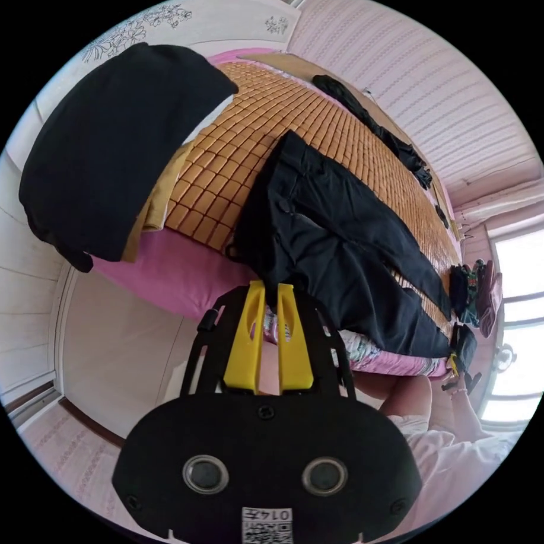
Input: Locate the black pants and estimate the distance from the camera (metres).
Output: (x=342, y=239), 0.304m
